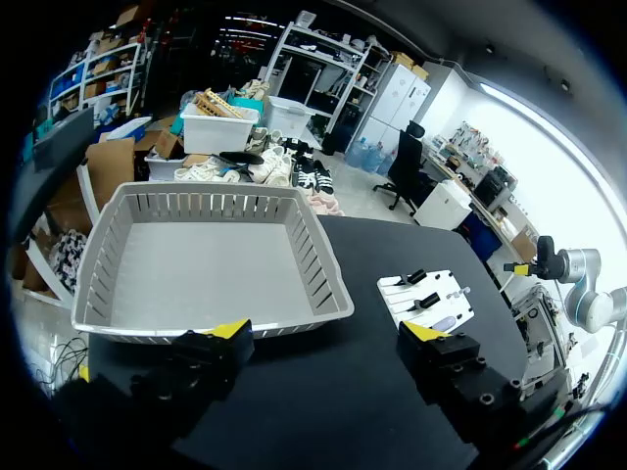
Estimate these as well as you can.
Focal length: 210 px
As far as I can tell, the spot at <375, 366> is 0.27 m from the camera.
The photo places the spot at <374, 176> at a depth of 3.07 m.
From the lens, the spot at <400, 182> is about 2.38 m away.
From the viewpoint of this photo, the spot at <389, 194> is 2.80 m away.
